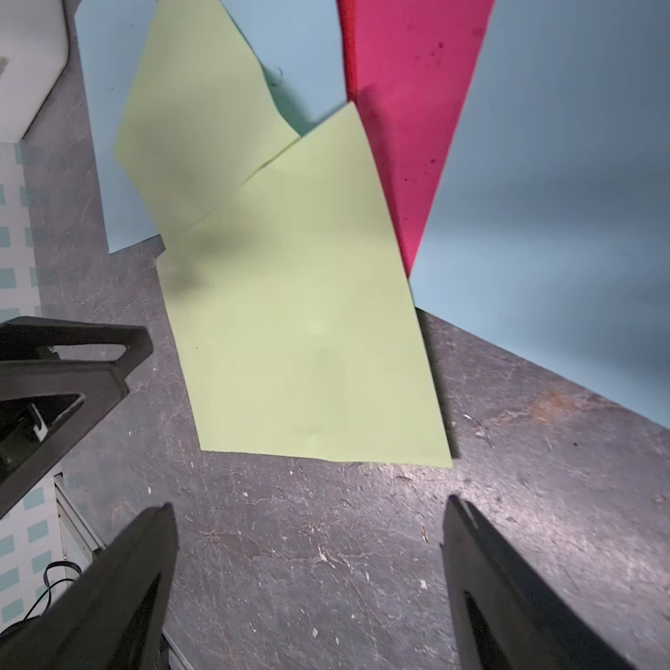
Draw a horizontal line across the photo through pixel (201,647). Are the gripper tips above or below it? above
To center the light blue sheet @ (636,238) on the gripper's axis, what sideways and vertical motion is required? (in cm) right 9.8 / up 6.0
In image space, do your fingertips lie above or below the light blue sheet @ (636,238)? below
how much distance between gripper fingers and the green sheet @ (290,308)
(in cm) 13.1
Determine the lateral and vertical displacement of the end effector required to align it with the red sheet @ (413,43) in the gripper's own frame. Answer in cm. right 4.2 / up 11.4
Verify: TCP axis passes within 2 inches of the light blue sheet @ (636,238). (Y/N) N
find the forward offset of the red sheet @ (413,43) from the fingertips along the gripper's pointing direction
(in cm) 11.3
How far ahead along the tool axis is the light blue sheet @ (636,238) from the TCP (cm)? 4.7
